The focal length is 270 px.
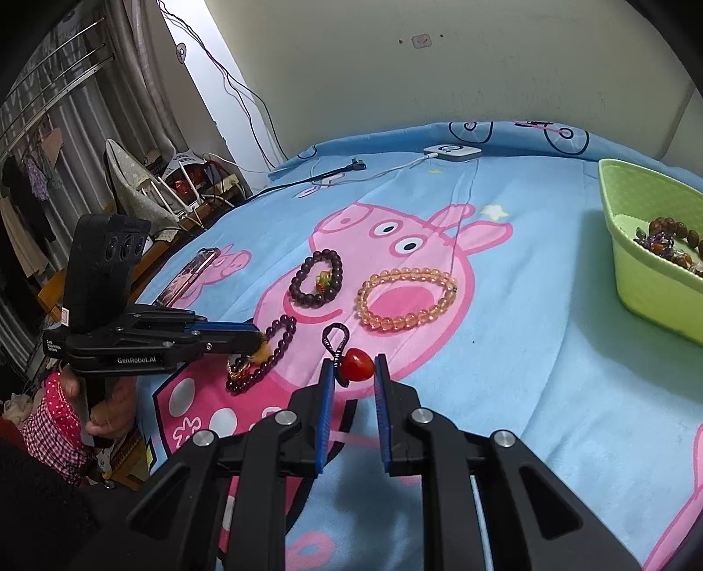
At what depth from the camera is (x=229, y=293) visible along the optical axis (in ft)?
0.920

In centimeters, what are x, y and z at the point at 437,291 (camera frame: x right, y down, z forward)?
(5.6, -0.5, 17.5)

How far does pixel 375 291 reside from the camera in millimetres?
199

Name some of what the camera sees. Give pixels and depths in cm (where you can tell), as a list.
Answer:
- green tub (650, 281)
- dark bead bracelet (303, 275)
- red heart charm (357, 365): 12.2 cm
- phone (189, 277): 36.9 cm
- white charger (453, 152): 34.5 cm
- amber bead bracelet (396, 321)

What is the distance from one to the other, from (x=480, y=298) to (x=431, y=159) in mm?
305

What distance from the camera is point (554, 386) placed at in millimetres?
100

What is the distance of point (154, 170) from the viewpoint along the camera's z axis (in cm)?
119.7

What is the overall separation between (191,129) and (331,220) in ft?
2.798

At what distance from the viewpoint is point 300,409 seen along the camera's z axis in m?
0.086

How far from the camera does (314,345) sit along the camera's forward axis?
0.594 feet

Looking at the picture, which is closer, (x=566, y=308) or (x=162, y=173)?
(x=566, y=308)

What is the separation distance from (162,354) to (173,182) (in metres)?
0.811

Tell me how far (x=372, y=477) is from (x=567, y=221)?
0.244m

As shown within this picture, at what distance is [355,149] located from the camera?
1.718 feet

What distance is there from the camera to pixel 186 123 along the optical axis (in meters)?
0.690

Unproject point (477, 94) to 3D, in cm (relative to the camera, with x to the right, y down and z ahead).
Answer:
(19.2, -32.0, 29.7)

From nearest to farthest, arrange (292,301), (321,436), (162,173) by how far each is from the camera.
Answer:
1. (321,436)
2. (292,301)
3. (162,173)

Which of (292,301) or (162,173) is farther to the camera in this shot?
(162,173)
